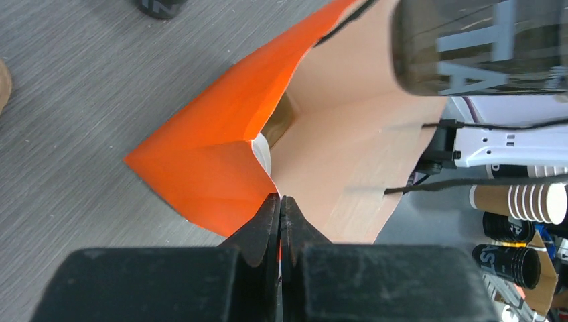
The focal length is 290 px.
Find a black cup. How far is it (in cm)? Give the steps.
Position in the image: (512, 263)
Edge pixels: (501, 277), (513, 247)
Apparent span = sqrt((513 - 501)^2 + (277 - 247)^2) = 32 px
True span ≈ 7.3 cm
Depth = focal length * true span / apparent span = 290 * 7.3 / 32 = 66.2 cm
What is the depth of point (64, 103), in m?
0.328
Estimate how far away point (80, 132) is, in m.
0.334
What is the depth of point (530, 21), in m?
0.131
